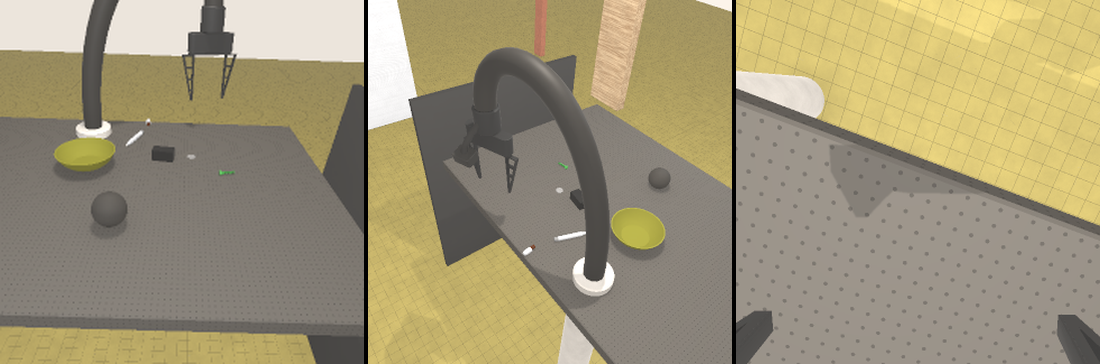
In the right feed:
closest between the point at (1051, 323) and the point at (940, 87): The point at (1051, 323)
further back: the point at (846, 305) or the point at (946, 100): The point at (946, 100)
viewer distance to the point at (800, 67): 883 mm
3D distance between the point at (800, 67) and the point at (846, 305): 753 mm
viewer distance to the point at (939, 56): 853 mm
